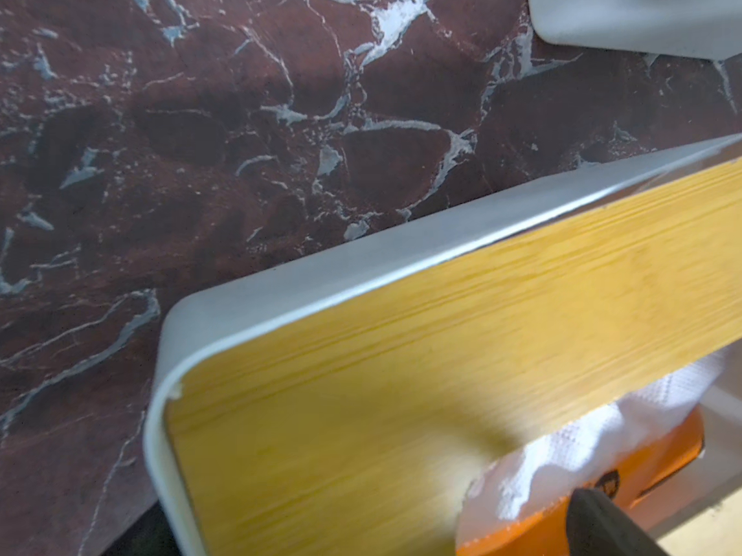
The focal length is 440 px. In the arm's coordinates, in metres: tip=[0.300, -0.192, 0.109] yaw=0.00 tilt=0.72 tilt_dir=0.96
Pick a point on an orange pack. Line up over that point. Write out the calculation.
Orange pack: pixel (525, 553)
Spot straight below the gripper: (380, 508)
Error right in the image ≈ 0.045 m
Error up in the image ≈ -0.020 m
Image right, in the arm's axes = (cos(yaw), sin(yaw)) = (cos(0.00), sin(0.00)) = (1.000, 0.000)
Image up, in the arm's axes = (-sin(yaw), cos(yaw)) = (0.000, 1.000)
Move = error right × image right + error up × image up = 0.045 × (1.000, 0.000) + (-0.020) × (0.000, 1.000) = (0.045, -0.020) m
Goal = tip + move = (0.300, -0.192) + (0.045, -0.020) = (0.345, -0.212) m
Length of the move = √(0.045² + (-0.020)²) = 0.049 m
Lined up to begin with (within 0.02 m)? 0.049 ≥ 0.02, so no
